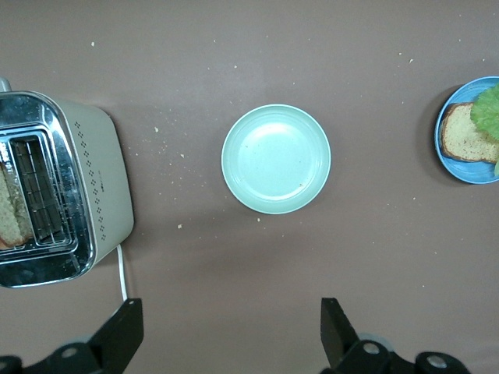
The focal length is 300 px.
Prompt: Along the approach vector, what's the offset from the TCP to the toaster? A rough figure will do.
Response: Roughly 22 cm.

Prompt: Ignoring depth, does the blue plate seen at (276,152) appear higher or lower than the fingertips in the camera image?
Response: The blue plate seen at (276,152) is higher in the camera image.

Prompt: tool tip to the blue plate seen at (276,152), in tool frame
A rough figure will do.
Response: I'd say 5 cm to the right, 10 cm up and 41 cm forward.

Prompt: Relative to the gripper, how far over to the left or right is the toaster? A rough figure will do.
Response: Just about 22 cm to the left.

